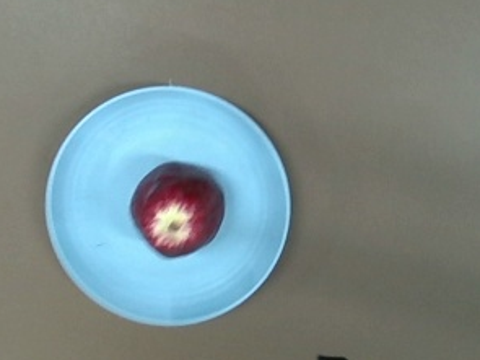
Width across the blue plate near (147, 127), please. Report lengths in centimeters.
19.8 cm
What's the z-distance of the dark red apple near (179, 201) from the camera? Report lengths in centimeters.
45.4 cm
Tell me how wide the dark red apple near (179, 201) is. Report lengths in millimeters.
68 mm
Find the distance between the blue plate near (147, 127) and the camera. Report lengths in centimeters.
52.5 cm
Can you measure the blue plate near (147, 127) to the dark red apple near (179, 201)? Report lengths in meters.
0.094 m
